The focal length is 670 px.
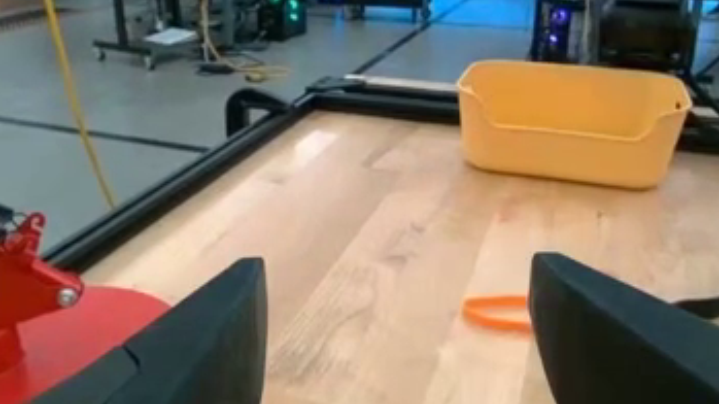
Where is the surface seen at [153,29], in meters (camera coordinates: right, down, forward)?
(-1.564, -1.302, 4.920)

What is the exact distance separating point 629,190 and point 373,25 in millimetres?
4585

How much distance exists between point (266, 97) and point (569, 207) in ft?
1.167

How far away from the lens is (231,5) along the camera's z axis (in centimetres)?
464.0

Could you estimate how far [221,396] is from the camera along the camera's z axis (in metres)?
0.079

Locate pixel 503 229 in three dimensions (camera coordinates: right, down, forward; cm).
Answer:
(11.2, 2.1, 52.9)

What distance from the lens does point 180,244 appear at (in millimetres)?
500

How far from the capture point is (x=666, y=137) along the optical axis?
1.871 ft

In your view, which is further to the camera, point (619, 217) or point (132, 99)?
point (132, 99)

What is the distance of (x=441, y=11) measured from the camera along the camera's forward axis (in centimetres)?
516.4

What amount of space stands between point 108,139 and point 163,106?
0.570m

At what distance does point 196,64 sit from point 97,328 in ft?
14.424

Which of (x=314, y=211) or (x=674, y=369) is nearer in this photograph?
(x=674, y=369)

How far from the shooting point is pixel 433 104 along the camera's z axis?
2.563 feet

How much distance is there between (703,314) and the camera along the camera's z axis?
1.398 ft

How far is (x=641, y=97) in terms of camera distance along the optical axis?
0.670 meters

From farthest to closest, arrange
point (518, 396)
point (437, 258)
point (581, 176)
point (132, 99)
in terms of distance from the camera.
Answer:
point (132, 99), point (581, 176), point (437, 258), point (518, 396)

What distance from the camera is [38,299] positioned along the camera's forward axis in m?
0.316

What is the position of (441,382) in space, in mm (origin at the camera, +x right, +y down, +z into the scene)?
(43, 96, 365)

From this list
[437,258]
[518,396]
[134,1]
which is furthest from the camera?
[134,1]

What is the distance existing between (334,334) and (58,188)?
2503 millimetres

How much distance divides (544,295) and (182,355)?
55 mm

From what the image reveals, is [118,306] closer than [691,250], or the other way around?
[118,306]
